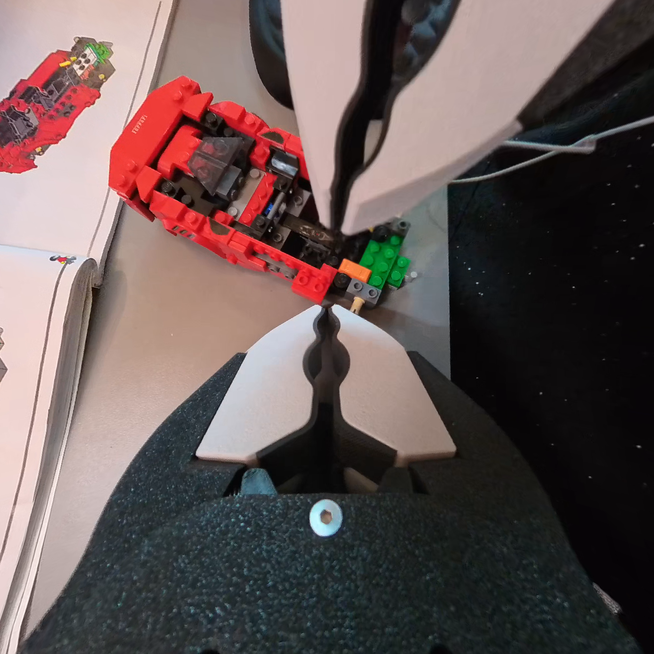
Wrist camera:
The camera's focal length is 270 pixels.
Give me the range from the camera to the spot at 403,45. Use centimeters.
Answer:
The spot at 403,45 sits about 10.1 centimeters away.
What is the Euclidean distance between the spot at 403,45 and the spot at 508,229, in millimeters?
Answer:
About 103 millimeters.
